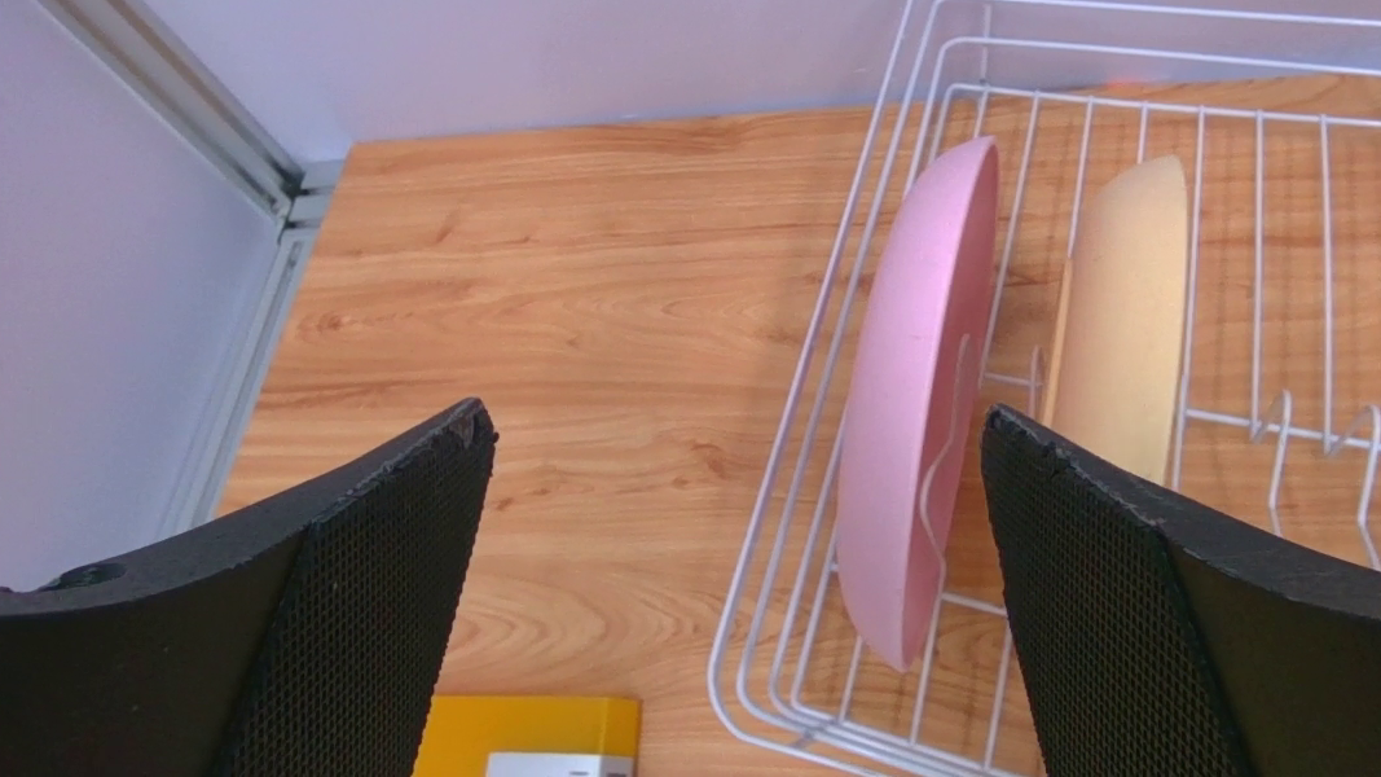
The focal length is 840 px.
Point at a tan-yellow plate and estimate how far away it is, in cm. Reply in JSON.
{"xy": [1124, 320], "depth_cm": 22.5}
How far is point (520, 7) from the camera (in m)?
0.495
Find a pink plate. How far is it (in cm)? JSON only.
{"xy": [918, 409], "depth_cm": 22.8}
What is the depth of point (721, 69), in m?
0.529
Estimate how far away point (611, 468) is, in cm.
44.7
